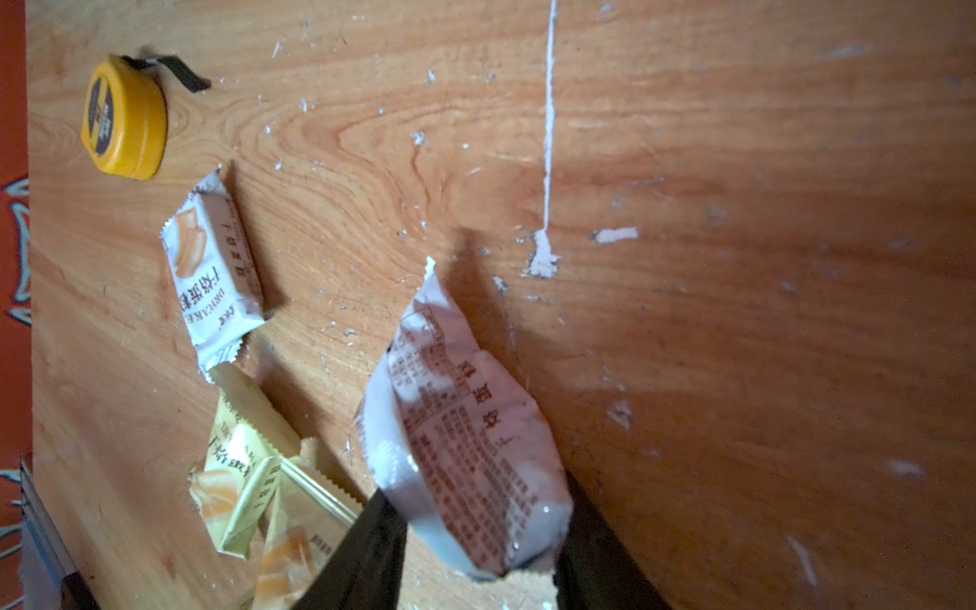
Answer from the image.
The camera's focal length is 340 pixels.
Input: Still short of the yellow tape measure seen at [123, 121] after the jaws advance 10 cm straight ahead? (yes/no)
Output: Yes
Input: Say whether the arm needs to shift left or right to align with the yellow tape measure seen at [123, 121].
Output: Left, judging by the image.
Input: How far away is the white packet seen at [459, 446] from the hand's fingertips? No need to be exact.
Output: 3 cm away.
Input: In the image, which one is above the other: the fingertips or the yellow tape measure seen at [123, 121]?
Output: The yellow tape measure seen at [123, 121] appears above the fingertips in the image.
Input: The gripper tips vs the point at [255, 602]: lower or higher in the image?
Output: The gripper tips are higher in the image.
